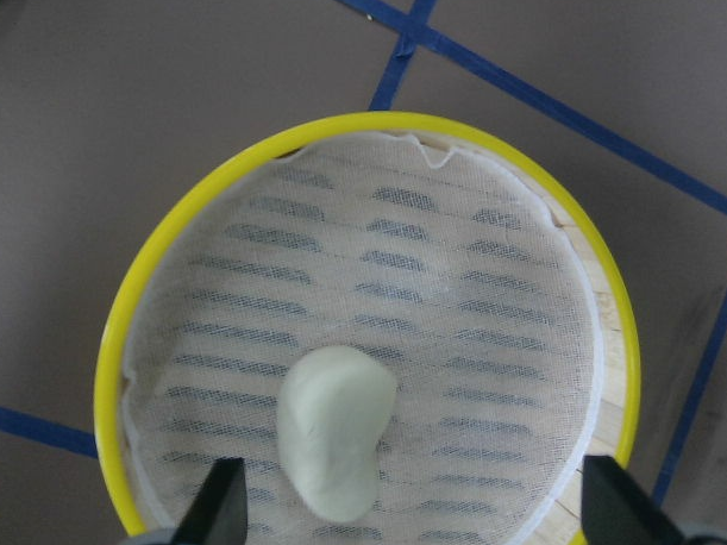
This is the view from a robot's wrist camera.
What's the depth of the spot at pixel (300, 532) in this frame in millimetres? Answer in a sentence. From where the picture was taken, the spot at pixel (300, 532) is about 249 millimeters away.
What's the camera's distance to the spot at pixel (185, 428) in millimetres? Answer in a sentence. From the lens, the spot at pixel (185, 428) is about 234 millimeters away.
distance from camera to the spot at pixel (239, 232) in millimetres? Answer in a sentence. Looking through the camera, the spot at pixel (239, 232) is about 234 millimeters away.
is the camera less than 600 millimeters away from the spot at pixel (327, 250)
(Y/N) Y.
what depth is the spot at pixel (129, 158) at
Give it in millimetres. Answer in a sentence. In this image, the depth of the spot at pixel (129, 158) is roughly 242 millimeters.
